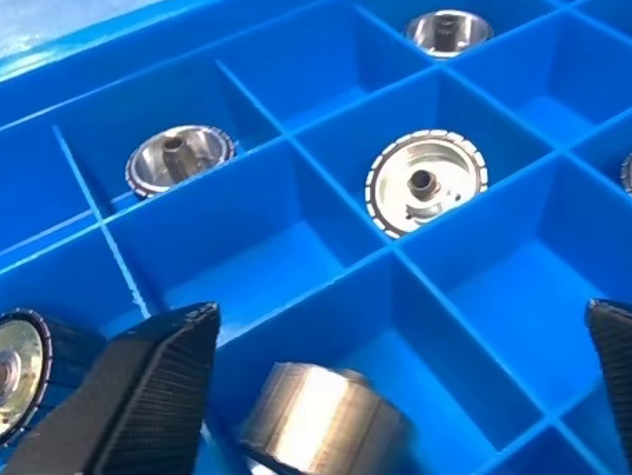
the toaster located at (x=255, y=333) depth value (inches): not in frame
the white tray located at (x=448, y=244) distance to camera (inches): not in the image
